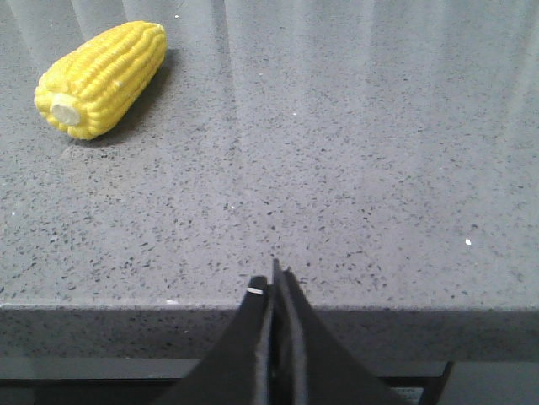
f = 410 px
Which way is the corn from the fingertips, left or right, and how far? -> left by 11.0 cm
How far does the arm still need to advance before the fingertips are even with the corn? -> 15.8 cm
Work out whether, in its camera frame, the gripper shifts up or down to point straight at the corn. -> up
